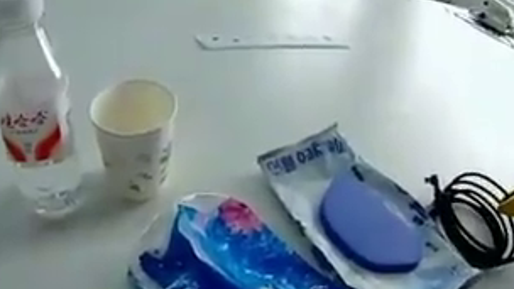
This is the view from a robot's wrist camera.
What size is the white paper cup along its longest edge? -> 9.9 cm.
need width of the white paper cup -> I'd say 5.5 cm.
